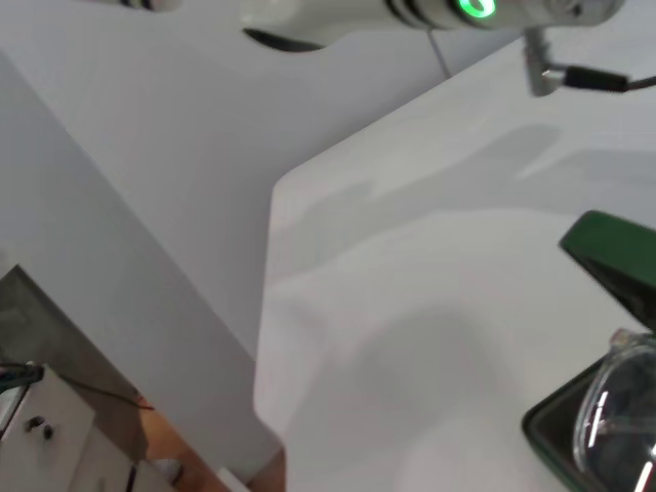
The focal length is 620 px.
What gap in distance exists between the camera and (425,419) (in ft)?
0.953

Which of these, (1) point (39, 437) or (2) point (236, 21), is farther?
(1) point (39, 437)

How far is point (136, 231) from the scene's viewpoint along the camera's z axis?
756 millimetres

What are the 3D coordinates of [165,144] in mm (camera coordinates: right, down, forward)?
(-185, -114, 680)

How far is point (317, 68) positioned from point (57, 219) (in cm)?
36.3

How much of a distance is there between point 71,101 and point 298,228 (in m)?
0.292

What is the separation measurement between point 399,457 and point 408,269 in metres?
0.149

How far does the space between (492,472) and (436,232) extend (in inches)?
7.95

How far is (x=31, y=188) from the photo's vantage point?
727mm

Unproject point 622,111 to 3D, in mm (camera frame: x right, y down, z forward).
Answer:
(196, -94, 427)

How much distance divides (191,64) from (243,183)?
142mm

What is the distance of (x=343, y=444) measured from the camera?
0.306 metres

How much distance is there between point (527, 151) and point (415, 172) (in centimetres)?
10.0

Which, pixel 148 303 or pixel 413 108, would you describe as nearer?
pixel 413 108

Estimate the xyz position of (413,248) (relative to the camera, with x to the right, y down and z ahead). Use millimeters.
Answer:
(54, 0, 422)

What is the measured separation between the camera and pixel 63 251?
0.778m

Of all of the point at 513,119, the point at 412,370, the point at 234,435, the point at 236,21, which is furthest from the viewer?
the point at 234,435

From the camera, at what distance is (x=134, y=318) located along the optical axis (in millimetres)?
848

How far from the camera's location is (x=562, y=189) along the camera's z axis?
0.386m

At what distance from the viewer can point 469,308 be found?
339 mm

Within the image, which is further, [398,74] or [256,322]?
[256,322]

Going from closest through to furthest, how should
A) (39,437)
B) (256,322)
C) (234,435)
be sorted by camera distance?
(256,322) < (234,435) < (39,437)

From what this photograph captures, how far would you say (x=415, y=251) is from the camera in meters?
0.418
